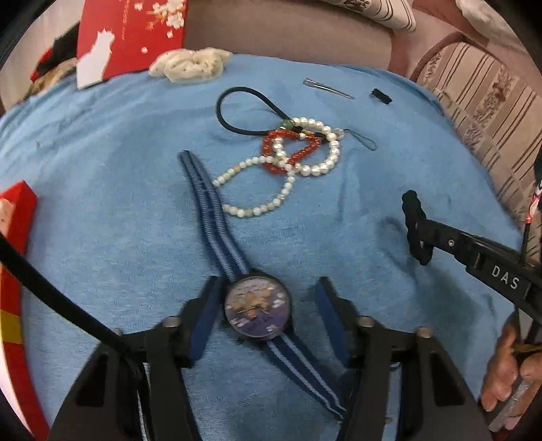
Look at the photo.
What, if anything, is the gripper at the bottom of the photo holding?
The gripper isn't holding anything.
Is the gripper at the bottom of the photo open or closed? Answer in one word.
Open
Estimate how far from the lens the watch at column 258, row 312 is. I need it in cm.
roughly 10.1 cm
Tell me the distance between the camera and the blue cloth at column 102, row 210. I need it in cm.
roughly 12.5 cm
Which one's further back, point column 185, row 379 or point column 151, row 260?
point column 151, row 260
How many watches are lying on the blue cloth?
There is one watch on the blue cloth.
